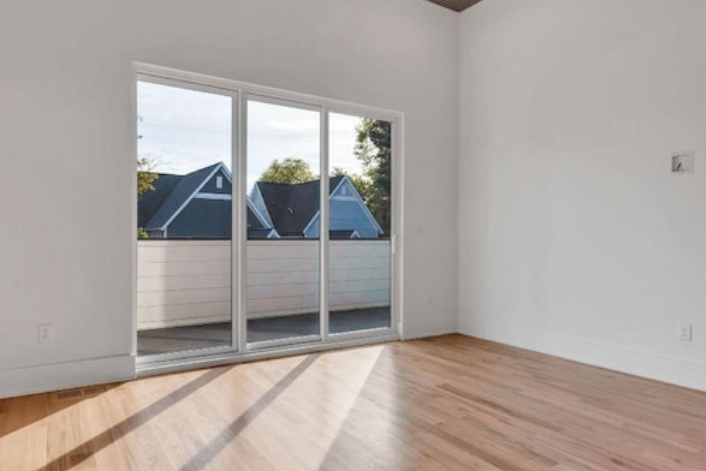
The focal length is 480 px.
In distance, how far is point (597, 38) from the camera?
4160mm

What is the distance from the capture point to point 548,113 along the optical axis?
4.54 m

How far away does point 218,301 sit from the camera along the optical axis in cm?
398

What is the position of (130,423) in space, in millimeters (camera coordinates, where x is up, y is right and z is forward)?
(-1068, -1263, 2643)

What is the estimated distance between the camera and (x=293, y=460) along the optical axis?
2.24 meters

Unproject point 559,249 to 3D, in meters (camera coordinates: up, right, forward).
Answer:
(-0.13, 1.86, 4.41)

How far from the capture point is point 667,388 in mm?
3522

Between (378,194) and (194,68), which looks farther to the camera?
(378,194)

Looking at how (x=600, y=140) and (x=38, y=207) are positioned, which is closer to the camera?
(x=38, y=207)

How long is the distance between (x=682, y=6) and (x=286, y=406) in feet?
13.1

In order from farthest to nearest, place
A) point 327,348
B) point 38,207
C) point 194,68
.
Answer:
point 327,348 > point 194,68 > point 38,207

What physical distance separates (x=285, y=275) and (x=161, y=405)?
1.66 meters

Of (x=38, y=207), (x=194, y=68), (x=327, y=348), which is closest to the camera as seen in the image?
(x=38, y=207)

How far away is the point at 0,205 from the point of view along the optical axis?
301 centimetres

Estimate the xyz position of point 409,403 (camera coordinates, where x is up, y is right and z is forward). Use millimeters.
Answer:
(-1076, 356, 3054)

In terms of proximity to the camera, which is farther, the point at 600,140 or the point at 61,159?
the point at 600,140

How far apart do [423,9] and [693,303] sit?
374 cm

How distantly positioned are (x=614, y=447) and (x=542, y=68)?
11.1ft

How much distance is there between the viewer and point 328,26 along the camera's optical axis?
4.49 metres

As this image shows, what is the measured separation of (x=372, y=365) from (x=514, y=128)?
8.93 feet

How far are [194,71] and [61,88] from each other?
964mm

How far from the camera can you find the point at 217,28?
3867 millimetres

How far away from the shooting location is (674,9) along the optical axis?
12.1 feet
